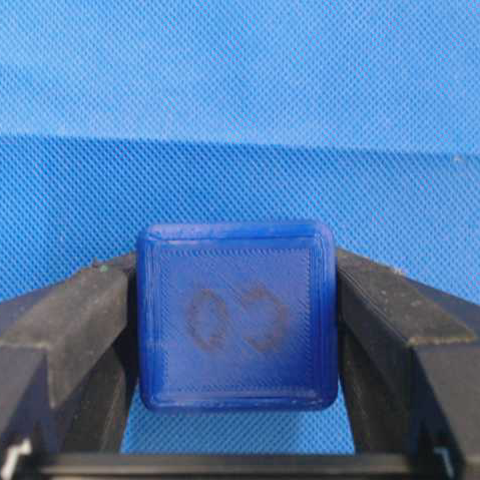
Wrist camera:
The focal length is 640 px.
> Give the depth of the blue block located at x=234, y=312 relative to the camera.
0.133 metres.
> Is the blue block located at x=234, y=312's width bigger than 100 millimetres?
Nope.
